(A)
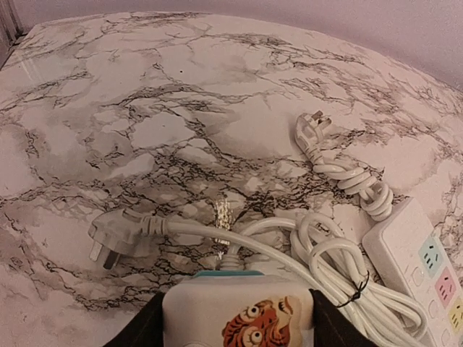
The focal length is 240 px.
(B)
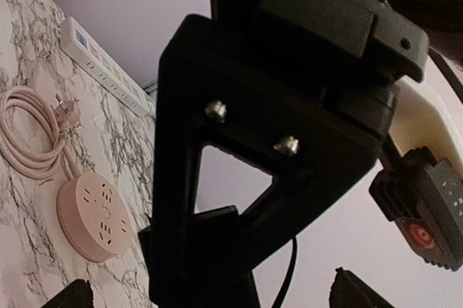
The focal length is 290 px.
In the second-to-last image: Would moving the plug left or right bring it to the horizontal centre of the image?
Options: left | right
right
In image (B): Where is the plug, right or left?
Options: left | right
left
